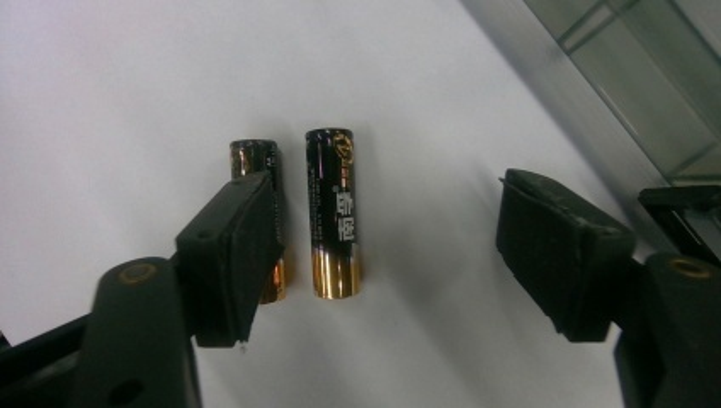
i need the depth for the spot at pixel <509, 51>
~10.8 cm
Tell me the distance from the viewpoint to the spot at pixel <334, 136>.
~10.5 cm
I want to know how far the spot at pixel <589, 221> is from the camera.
~6.8 cm
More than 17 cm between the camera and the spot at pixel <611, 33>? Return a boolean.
false
